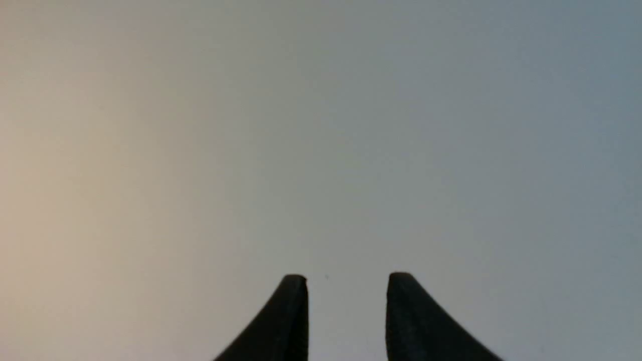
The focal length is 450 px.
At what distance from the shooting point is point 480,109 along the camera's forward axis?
0.546 meters

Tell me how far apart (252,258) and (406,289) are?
521 millimetres

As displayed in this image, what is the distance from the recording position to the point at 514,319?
56.8cm

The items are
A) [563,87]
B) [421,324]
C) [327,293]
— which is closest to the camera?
[421,324]

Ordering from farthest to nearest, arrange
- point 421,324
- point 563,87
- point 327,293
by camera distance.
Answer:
1. point 327,293
2. point 563,87
3. point 421,324

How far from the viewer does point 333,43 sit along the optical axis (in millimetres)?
563

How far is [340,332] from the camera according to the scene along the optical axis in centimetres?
60.5

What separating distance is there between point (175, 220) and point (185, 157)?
88mm

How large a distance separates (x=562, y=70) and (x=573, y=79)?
0.053ft

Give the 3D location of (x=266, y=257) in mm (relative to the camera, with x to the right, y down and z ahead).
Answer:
(-85, 92, 602)

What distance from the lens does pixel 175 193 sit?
24.10 inches

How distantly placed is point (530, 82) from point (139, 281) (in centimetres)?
56.7

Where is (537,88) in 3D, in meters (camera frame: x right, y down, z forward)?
(0.241, -0.117, 0.533)

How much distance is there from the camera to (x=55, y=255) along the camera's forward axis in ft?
2.133

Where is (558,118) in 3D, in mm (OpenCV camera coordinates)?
(266, -82, 533)

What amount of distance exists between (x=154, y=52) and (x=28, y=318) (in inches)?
17.02

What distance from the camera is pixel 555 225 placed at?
1.794 ft

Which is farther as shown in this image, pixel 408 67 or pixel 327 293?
pixel 327 293

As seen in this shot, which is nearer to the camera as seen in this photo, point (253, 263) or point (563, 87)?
point (563, 87)

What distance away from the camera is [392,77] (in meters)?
0.558

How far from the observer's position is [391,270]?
1.913 ft

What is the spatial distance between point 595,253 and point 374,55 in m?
0.353

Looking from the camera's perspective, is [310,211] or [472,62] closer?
[472,62]
